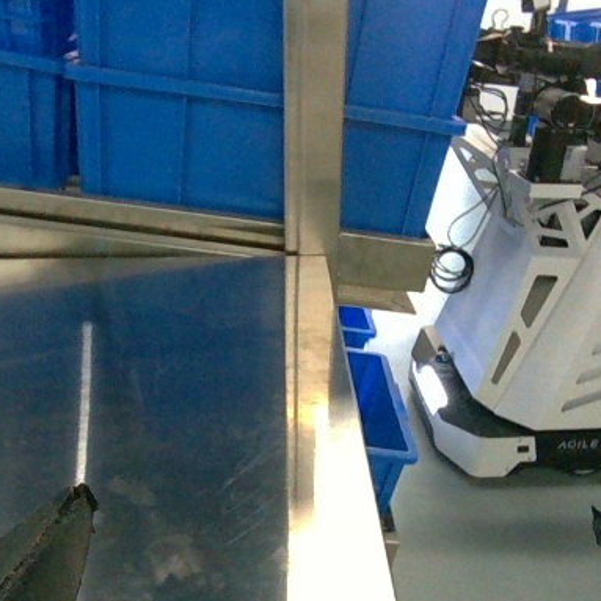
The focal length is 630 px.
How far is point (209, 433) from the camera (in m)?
0.46
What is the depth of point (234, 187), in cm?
80.4
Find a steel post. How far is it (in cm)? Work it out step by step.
Pixel: (317, 113)
Opposite edges: (286, 114), (344, 114)
Size in pixels = 344 − 286 = 58 px
Real size ≈ 6.2 cm
Depth = focal length × real size / size in pixels = 630 × 6.2 / 58 = 67.3 cm
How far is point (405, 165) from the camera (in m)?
0.79
